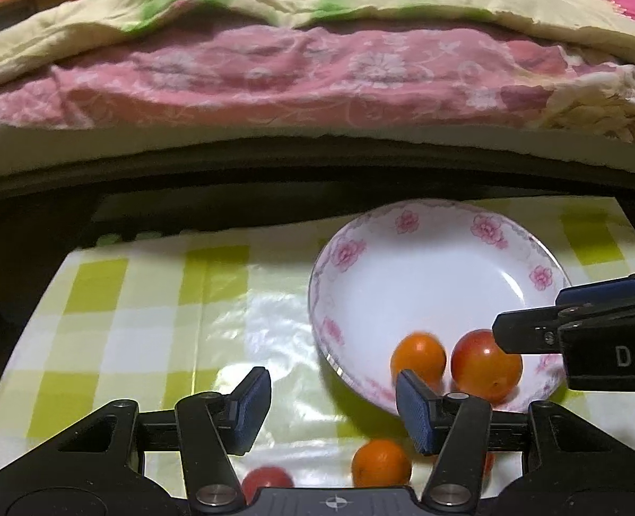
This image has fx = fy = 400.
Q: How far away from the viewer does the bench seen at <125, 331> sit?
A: 27.9 cm
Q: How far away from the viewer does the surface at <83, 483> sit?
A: 5.6 cm
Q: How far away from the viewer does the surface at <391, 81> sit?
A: 27.0 cm
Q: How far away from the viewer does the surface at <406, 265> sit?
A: 30.2 cm
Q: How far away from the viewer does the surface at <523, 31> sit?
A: 28.3 cm
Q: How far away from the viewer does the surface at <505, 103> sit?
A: 25.6 cm
